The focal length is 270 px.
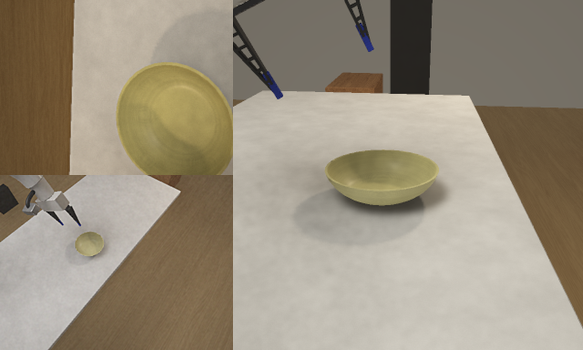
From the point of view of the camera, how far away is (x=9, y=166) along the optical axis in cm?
224.8

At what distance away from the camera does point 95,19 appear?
14.58 inches

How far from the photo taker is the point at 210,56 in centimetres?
28.6

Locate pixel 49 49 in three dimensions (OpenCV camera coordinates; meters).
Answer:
(-0.375, -0.221, 1.743)

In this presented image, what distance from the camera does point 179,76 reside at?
0.297 meters

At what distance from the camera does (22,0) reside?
5.872ft

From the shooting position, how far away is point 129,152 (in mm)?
332

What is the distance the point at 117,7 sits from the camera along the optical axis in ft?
1.138

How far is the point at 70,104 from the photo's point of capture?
173.2 centimetres

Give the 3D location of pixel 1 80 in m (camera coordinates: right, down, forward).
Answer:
(-0.747, -0.044, 2.074)

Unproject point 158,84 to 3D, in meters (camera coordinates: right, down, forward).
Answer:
(0.050, -0.003, 0.319)

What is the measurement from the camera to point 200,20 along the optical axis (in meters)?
0.286
